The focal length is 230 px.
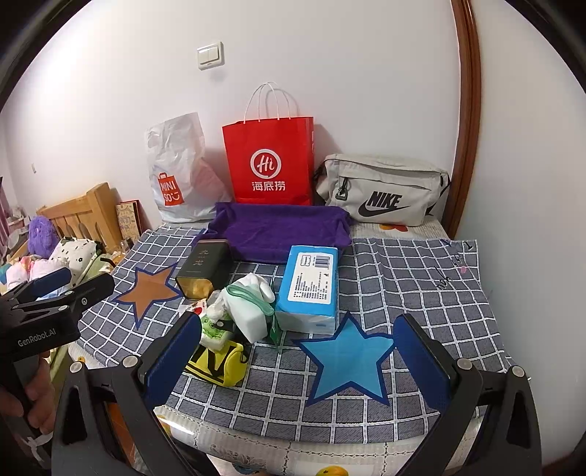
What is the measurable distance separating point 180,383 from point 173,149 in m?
0.538

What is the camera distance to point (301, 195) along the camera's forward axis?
0.609m

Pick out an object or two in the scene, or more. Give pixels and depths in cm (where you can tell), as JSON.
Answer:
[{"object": "green cord", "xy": [260, 301]}, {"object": "blue tissue pack", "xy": [311, 289], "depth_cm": 34.3}, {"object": "blue star", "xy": [348, 361], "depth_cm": 29.4}, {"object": "folded purple towel", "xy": [282, 229], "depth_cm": 58.1}, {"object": "yellow pouch", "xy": [220, 363], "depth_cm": 28.6}, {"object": "small green tissue pack", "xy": [214, 331], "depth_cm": 30.0}]

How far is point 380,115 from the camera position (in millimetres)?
548

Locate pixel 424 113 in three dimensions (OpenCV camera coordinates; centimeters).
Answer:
(38.5, -41.3, 51.4)

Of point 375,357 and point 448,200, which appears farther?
point 448,200

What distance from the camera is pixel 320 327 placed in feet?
1.077

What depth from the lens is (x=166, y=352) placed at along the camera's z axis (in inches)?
2.85

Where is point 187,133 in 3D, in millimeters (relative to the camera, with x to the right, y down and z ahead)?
(-283, -299, 475)

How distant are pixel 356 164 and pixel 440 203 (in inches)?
15.16

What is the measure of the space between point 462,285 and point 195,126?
747 millimetres

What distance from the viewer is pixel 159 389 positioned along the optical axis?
0.200ft

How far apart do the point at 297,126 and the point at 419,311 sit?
0.494 m

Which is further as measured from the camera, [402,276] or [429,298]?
[402,276]

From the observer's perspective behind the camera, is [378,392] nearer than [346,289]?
Yes

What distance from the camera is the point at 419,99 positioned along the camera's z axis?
491 millimetres

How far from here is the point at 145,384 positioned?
0.178ft

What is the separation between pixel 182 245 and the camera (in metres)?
0.551
